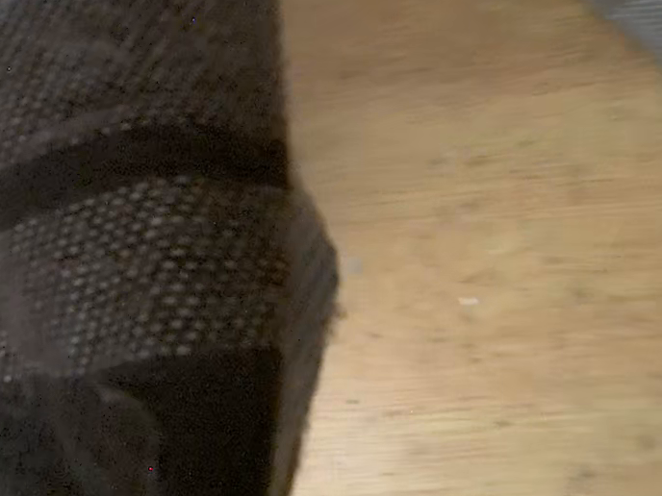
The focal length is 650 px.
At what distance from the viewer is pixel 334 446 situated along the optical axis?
0.268 m

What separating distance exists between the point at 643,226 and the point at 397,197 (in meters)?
0.093

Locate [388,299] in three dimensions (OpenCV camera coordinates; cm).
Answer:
(1.9, 1.9, 26.7)

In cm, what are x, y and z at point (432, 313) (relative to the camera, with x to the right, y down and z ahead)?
(3.5, 2.4, 27.1)

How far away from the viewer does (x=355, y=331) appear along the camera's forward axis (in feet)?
0.870

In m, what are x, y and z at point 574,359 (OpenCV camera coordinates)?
(0.089, 0.041, 0.284)

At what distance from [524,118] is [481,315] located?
72 mm

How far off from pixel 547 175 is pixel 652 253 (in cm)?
5.0

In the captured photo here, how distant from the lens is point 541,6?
0.268 meters

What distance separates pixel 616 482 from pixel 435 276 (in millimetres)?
105

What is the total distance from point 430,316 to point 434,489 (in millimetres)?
65

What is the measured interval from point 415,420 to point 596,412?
70mm

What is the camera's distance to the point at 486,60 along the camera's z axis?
266 millimetres

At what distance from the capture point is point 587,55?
27.4 centimetres

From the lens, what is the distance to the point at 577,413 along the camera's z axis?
0.287 metres

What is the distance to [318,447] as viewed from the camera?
0.266 metres

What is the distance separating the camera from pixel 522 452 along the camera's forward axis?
0.284 m

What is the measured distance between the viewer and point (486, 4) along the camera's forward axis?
264 millimetres
